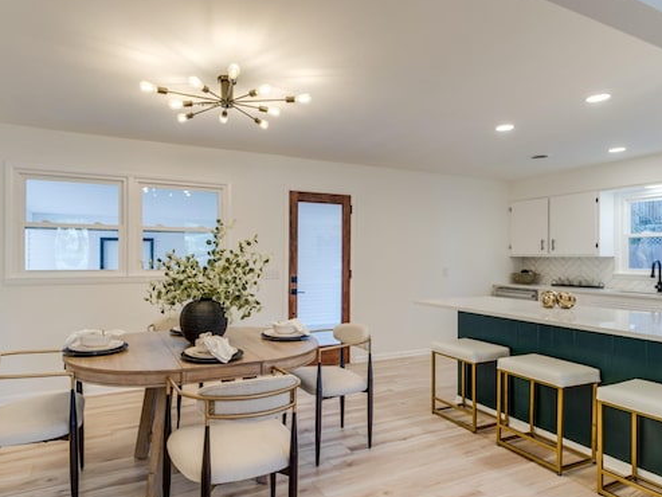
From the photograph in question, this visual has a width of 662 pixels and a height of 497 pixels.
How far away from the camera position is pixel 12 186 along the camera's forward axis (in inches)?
141

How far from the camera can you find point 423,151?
475cm

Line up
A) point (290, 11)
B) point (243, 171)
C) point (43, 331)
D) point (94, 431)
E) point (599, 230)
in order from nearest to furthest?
point (290, 11) < point (94, 431) < point (43, 331) < point (243, 171) < point (599, 230)

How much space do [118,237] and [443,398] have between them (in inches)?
138

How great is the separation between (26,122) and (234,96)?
6.60 ft

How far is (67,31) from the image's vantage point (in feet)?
6.88

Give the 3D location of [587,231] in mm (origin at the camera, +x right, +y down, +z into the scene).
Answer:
(3202, -206, 5602)

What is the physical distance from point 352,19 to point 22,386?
4.03 metres

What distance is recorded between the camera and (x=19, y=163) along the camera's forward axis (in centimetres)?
361

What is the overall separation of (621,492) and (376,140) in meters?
3.25

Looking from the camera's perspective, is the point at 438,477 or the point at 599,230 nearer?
the point at 438,477

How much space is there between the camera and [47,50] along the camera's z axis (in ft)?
7.49

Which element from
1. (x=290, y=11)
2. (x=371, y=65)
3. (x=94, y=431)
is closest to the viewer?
(x=290, y=11)

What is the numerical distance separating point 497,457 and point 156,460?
2191 millimetres

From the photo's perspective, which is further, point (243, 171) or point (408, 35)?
point (243, 171)

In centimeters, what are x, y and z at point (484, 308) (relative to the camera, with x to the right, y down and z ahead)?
(119, 47, 343)

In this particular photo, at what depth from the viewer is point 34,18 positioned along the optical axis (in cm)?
197

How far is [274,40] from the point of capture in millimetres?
2269

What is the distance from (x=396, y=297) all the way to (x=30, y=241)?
4153 millimetres

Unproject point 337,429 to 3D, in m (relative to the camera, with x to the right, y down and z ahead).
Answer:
(0.04, 1.40, 3.29)

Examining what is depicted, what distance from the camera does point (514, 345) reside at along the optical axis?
3513 mm

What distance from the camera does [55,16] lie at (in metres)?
1.97

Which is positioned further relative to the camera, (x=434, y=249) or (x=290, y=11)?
(x=434, y=249)
